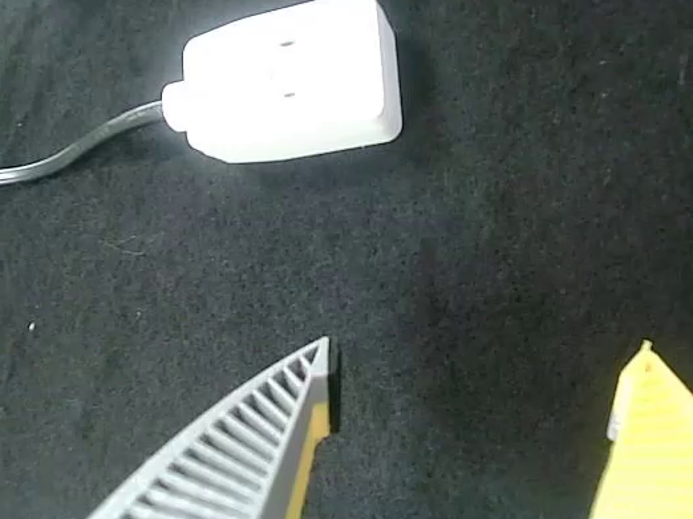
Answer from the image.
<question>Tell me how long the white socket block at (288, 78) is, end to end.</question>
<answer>Best guess, 5.1 cm.</answer>
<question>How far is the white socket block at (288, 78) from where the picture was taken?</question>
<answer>Approximately 11.6 cm.</answer>
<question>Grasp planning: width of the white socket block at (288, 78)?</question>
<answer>2.9 cm</answer>
